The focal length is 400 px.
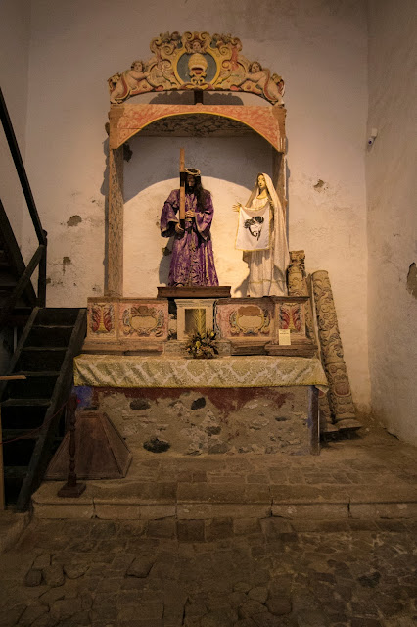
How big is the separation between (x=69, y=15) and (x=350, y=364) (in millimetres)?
7834

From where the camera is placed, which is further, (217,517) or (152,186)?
(152,186)

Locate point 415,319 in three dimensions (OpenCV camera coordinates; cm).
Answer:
(270, 8, 520)

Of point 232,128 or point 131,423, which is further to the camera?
point 232,128

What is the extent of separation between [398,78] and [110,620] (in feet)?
23.3

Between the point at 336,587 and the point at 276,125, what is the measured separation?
575 cm

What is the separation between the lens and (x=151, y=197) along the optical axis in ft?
23.1

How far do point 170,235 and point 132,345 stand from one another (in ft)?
6.87

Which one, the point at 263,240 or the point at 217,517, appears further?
the point at 263,240

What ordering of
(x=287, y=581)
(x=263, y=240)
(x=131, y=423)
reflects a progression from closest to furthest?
(x=287, y=581) → (x=131, y=423) → (x=263, y=240)

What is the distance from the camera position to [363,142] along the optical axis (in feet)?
22.7

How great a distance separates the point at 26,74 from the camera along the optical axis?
273 inches

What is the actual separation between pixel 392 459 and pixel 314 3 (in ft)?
24.9

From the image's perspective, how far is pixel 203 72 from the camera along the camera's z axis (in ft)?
19.7

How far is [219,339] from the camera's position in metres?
5.24

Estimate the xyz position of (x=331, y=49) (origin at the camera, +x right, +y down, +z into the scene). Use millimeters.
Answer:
(2170, -4659, 7023)

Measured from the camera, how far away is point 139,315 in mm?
5293

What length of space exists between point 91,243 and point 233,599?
226 inches

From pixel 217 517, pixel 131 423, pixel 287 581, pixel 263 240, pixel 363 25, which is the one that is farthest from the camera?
pixel 363 25

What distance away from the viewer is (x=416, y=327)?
17.0ft

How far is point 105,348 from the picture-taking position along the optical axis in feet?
16.6

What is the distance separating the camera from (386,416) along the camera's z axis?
5.97 metres

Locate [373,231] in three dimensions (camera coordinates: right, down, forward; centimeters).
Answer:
(272, -135, 656)
